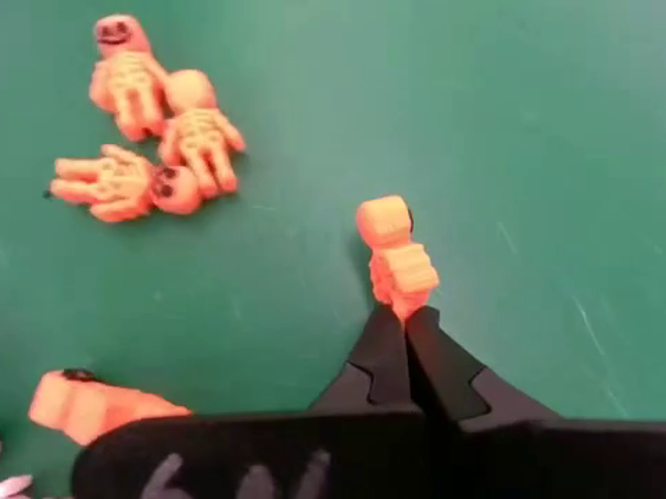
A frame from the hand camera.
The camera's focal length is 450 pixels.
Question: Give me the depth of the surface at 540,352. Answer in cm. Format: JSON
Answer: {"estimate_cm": 13.0}

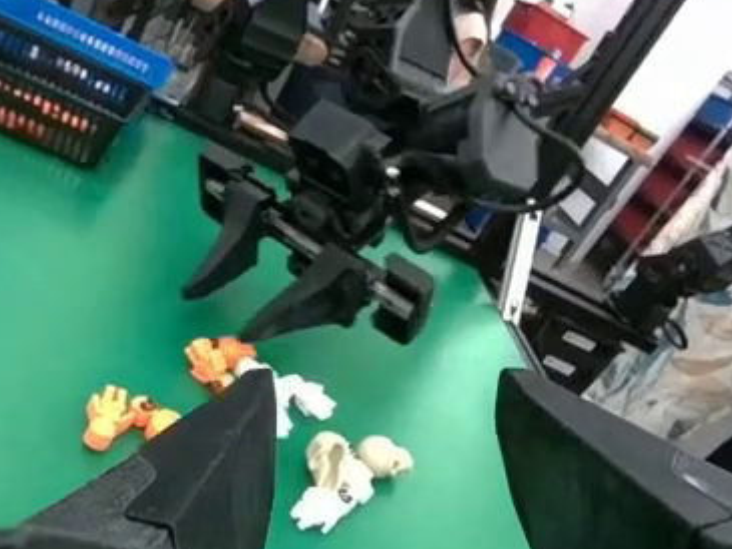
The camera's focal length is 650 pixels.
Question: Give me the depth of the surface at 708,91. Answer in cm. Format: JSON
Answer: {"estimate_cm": 377.9}

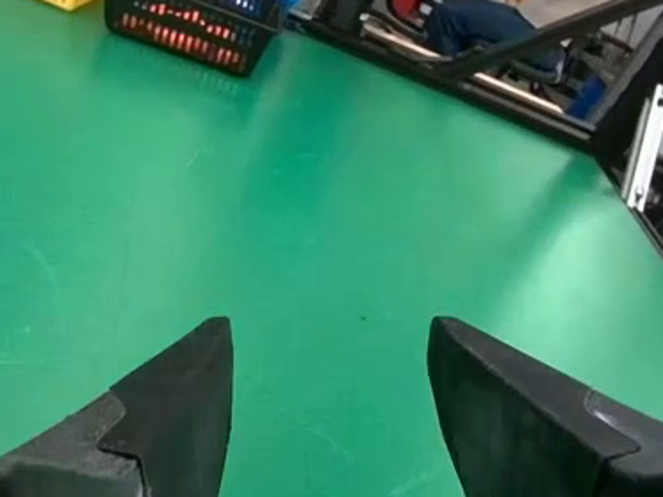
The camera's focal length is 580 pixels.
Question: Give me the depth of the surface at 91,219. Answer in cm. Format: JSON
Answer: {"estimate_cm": 29.7}

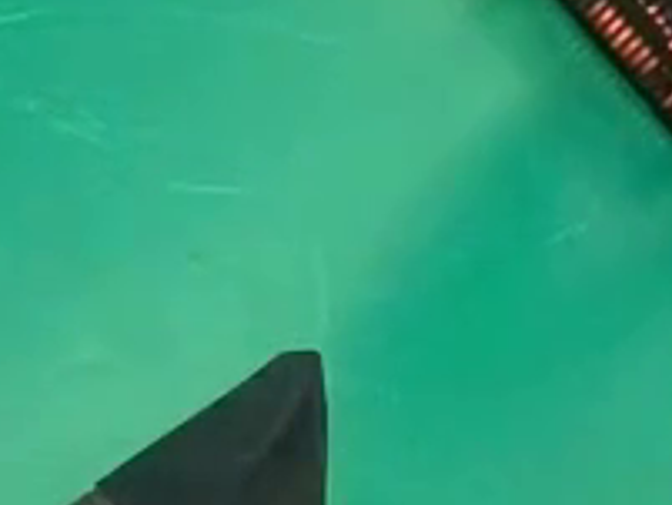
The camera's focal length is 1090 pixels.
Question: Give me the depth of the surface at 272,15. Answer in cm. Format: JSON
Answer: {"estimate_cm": 41.6}

